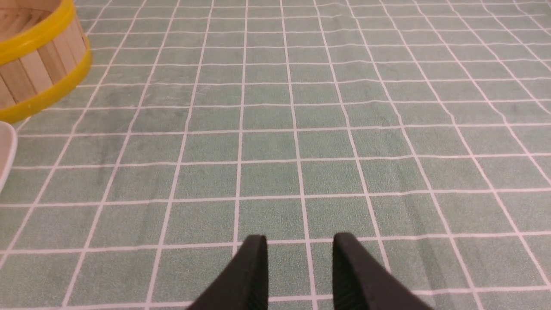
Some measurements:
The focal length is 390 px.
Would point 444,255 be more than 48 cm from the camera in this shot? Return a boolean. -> False
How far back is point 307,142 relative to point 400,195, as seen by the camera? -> 4.4 cm.
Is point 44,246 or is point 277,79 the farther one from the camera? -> Point 277,79.
